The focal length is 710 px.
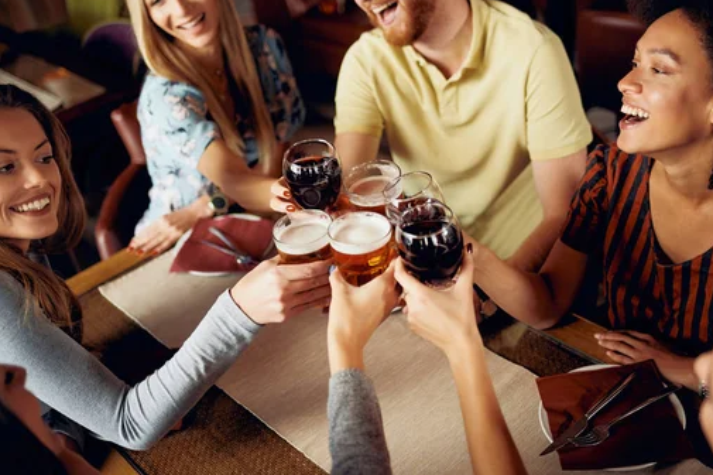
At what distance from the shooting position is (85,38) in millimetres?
3631

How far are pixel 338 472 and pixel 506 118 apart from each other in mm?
1325

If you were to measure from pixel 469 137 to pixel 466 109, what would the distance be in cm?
9

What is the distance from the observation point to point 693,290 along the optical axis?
1563 millimetres

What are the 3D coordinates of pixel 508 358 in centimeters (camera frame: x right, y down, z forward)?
(31, 24, 141)

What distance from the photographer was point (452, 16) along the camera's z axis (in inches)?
80.3

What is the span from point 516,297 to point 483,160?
742 millimetres

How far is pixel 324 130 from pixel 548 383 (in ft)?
8.30

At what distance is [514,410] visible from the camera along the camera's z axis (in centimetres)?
129

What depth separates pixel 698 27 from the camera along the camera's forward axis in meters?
1.42

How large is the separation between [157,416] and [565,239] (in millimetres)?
1019

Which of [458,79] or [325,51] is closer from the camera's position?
[458,79]

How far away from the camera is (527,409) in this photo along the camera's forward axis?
1291 millimetres

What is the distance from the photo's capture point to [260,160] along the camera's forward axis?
2631 millimetres

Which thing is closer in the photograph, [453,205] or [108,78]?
[453,205]

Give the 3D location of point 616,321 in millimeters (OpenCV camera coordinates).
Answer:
(641, 207, 1731)

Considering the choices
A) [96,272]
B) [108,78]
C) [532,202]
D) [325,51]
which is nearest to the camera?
[96,272]

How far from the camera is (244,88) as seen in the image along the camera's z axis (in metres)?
2.61

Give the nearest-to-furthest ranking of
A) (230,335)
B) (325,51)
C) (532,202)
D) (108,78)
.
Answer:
(230,335) < (532,202) < (108,78) < (325,51)

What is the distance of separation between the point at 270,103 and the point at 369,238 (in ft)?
5.09

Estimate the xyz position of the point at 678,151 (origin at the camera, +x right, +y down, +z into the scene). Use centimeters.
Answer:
(69, -18, 151)

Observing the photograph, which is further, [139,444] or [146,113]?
[146,113]

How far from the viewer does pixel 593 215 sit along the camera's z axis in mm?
1686
